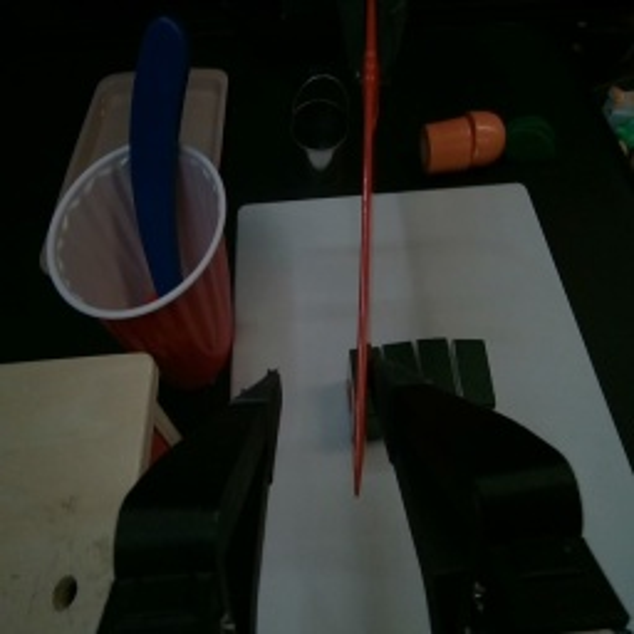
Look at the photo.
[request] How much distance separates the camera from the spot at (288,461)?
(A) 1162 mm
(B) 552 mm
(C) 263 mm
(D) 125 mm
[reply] C
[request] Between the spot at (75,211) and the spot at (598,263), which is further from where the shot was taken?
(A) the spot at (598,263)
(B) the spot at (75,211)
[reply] A
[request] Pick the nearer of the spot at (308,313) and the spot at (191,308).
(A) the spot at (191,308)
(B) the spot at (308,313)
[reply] A
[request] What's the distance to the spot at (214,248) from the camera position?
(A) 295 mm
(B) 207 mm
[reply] B
